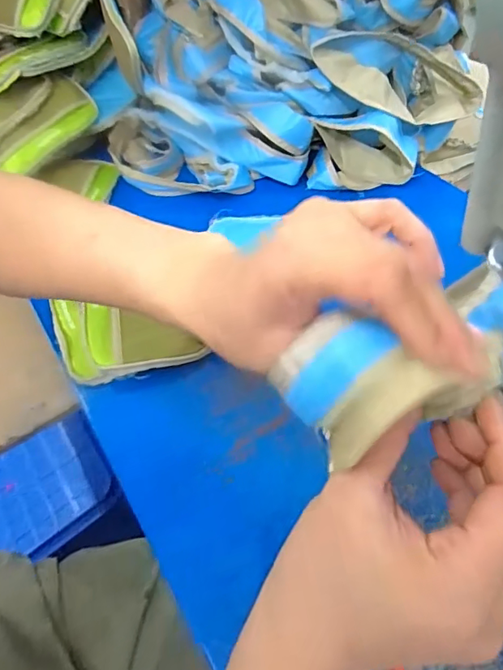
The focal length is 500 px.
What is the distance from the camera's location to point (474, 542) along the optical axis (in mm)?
198

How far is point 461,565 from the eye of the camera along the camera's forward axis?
0.646ft

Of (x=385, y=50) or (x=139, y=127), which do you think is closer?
(x=385, y=50)

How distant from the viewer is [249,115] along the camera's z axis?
64.7cm

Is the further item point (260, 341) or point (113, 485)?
point (113, 485)

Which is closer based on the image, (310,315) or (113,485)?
(310,315)

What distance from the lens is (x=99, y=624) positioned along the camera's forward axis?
1.681 feet

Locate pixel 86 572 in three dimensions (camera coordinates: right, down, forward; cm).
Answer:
(-14.3, 20.2, 53.1)

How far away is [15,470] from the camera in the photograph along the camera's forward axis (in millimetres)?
909

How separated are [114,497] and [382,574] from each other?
2.313 feet

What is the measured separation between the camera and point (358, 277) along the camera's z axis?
184 mm

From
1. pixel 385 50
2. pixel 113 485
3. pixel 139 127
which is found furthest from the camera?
pixel 113 485

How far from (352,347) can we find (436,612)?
3.86 inches

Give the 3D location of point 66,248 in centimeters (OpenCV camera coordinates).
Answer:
(-10.5, -5.5, 29.8)

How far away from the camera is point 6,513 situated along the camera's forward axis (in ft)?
2.839

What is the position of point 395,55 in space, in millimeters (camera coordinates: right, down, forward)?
(209, -407, 634)

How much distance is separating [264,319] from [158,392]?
35.6 cm

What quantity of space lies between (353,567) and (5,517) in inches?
30.25

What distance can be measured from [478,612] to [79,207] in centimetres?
28.7

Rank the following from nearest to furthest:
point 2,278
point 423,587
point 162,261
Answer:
point 423,587
point 162,261
point 2,278

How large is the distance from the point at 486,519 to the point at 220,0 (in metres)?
0.709

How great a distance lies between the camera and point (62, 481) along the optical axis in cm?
88.4

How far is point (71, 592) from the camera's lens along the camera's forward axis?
52.1cm
